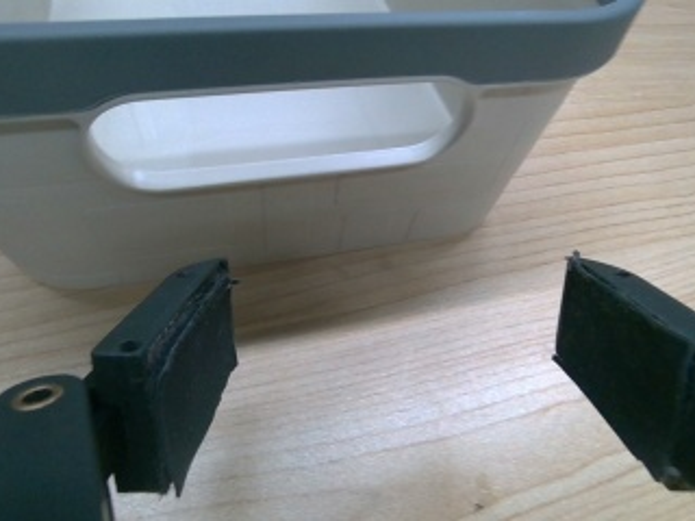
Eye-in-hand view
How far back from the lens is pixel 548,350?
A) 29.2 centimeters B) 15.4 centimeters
B)
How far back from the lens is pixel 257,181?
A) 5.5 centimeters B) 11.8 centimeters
B)
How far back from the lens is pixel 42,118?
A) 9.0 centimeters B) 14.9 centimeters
A)
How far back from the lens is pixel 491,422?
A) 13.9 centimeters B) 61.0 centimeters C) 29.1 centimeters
A)
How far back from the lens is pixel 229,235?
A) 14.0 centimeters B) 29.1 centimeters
A)
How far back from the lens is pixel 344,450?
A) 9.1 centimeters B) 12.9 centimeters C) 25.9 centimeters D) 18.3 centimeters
B)
